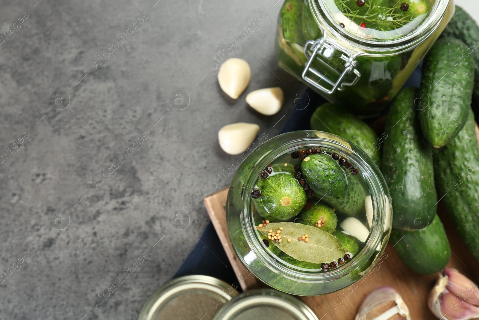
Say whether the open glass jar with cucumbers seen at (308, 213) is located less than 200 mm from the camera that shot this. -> No.
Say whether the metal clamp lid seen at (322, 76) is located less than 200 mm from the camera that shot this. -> No.
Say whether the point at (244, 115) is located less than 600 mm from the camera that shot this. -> Yes.
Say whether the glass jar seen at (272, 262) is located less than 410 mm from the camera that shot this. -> Yes.
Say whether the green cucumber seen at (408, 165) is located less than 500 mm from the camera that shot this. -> Yes.
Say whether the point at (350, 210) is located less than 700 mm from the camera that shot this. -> Yes.
